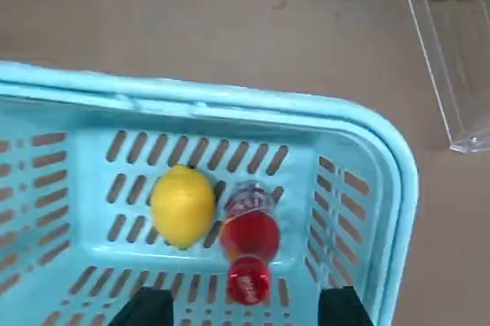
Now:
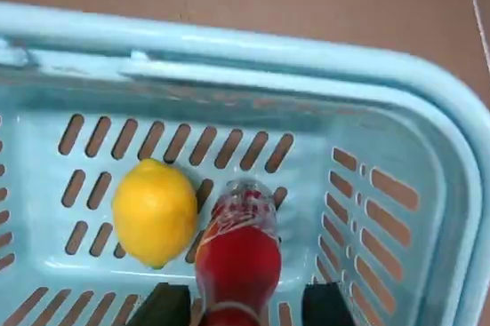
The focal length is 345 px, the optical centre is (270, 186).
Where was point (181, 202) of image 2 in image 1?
[204, 197]
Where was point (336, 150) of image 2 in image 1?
[321, 158]
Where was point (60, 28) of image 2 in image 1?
[159, 91]
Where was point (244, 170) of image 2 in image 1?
[250, 173]
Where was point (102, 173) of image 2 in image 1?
[139, 176]
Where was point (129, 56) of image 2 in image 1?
[195, 104]
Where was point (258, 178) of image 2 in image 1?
[261, 179]
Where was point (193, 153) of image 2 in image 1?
[210, 160]
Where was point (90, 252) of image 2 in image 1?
[127, 239]
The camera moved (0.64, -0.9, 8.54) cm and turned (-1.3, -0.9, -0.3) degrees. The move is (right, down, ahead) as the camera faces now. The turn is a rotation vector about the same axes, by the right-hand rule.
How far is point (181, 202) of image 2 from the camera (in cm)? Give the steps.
Match in image 1: (204, 197)
Lens distortion: small
Without the rotation = (204, 197) rotated by (1.3, 0.9, 0.3) degrees = (210, 189)
Shift in x = 210 - 181 = 29 px
Pixels from centre = 210 - 270 = -60 px
Depth = (focal length * move right - pixels from centre * move ahead) / shift = (345 * 0.64 - (-60) * 8.54) / 29 = (220.8 - (-512.4)) / 29 = 733.2 / 29 = 25.3 cm
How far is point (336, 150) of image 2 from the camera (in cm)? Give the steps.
Match in image 1: (321, 158)
Lens distortion: small
Without the rotation = (321, 158) rotated by (1.3, 0.9, 0.3) degrees = (327, 150)
Shift in x = 327 - 336 = -9 px, too small to triangulate
Depth by eye ~ 27.0 cm
